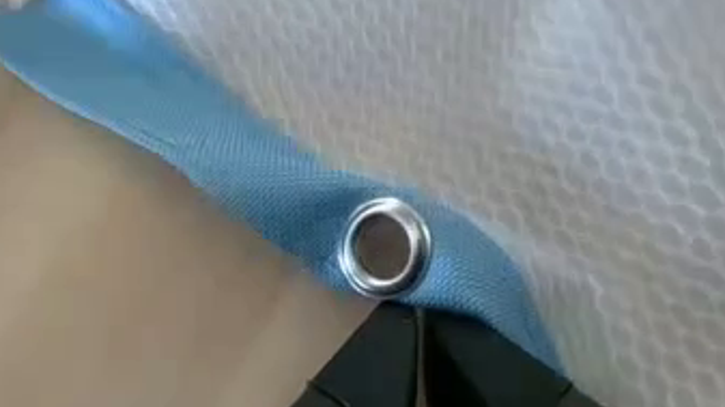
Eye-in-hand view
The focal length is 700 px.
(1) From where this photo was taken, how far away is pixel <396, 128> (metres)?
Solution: 0.123 meters
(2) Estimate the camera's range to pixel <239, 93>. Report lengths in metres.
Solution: 0.129 meters
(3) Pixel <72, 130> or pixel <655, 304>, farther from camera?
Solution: pixel <72, 130>
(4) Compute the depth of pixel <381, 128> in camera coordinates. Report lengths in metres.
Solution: 0.123 meters
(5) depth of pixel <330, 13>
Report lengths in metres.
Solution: 0.127 meters
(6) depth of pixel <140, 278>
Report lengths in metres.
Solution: 0.125 meters
